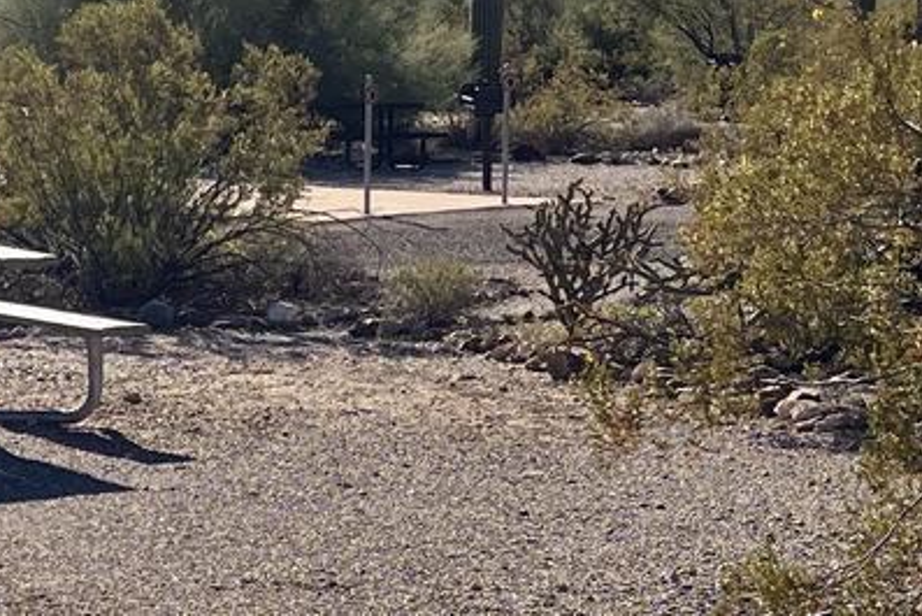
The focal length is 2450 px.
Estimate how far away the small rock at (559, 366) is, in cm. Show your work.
Opposite edges: (525, 364), (587, 364)
Real size ≈ 28.3 cm
Size in the image = 587 − 525 = 62 px
Depth = focal length × real size / size in the image = 2450 × 28.3 / 62 = 1118.3 cm
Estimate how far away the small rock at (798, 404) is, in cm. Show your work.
Opposite edges: (774, 408), (822, 402)
Real size ≈ 19.4 cm
Size in the image = √((822 − 774)² + (408 − 402)²) = 48 px
Depth = focal length × real size / size in the image = 2450 × 19.4 / 48 = 990.2 cm
